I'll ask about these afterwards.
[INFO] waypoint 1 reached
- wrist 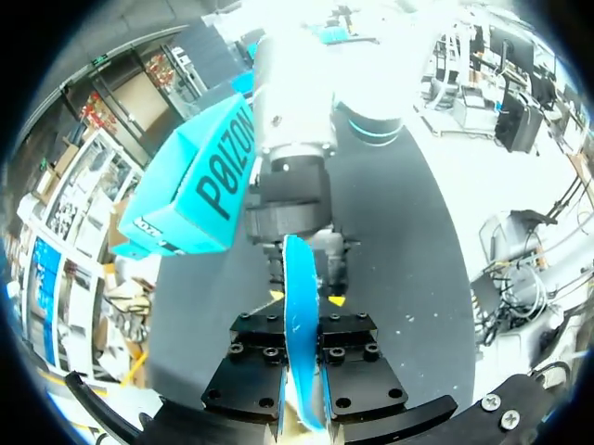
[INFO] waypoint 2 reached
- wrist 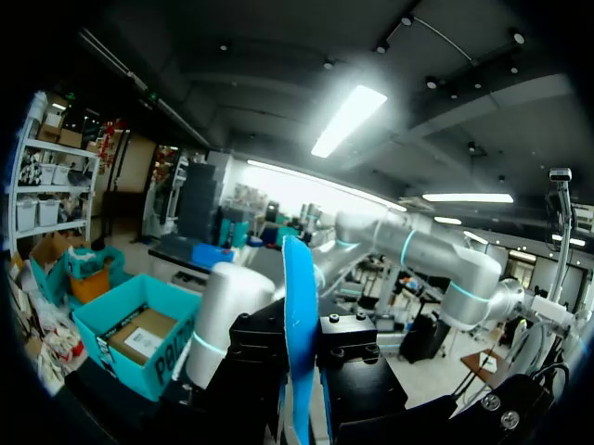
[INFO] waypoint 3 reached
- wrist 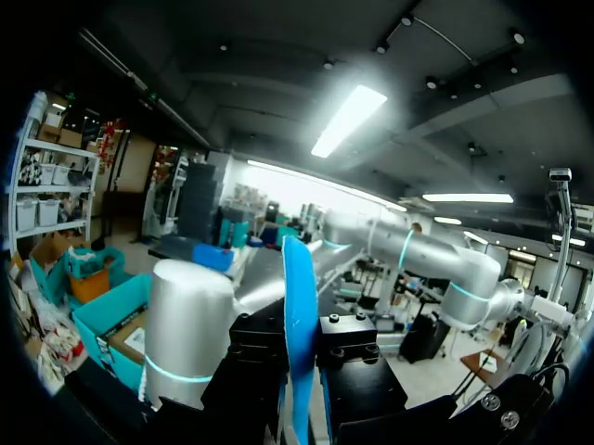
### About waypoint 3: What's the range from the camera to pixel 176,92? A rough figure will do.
about 1930 millimetres

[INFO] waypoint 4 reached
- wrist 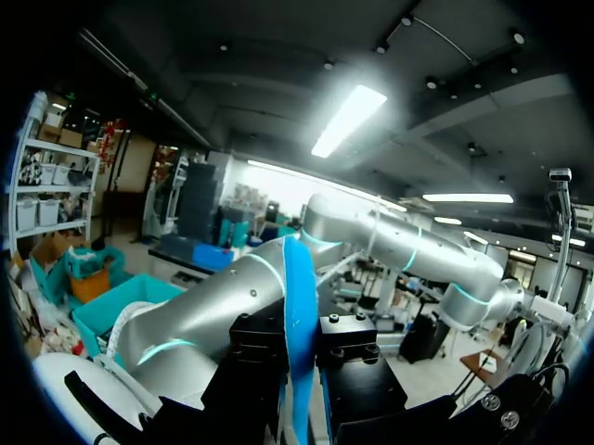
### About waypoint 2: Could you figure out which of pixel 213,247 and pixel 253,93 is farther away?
pixel 253,93

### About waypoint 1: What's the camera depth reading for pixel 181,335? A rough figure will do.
about 300 millimetres

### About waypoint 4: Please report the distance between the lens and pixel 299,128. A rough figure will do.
about 3305 millimetres

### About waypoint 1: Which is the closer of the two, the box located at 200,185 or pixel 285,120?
pixel 285,120

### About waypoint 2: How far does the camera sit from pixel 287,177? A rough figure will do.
about 4977 millimetres

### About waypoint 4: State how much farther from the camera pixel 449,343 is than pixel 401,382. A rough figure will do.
about 727 millimetres

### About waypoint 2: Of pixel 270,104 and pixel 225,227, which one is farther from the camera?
pixel 270,104

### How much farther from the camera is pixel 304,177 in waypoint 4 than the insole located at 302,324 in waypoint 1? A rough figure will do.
4935 millimetres

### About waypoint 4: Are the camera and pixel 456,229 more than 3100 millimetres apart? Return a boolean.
true

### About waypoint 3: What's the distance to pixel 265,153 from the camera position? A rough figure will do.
about 4541 millimetres

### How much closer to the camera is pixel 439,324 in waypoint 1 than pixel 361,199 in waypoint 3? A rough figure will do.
4945 millimetres

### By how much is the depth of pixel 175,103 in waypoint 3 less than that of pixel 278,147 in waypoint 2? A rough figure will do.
2438 millimetres

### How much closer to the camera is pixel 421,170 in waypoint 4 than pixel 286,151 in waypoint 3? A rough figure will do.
1242 millimetres

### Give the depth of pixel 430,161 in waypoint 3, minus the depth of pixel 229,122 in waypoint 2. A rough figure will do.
-925 millimetres

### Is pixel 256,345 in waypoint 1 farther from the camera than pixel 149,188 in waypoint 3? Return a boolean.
false

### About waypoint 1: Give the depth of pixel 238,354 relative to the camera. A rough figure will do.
about 69 millimetres

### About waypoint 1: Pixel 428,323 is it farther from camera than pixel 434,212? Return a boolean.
false

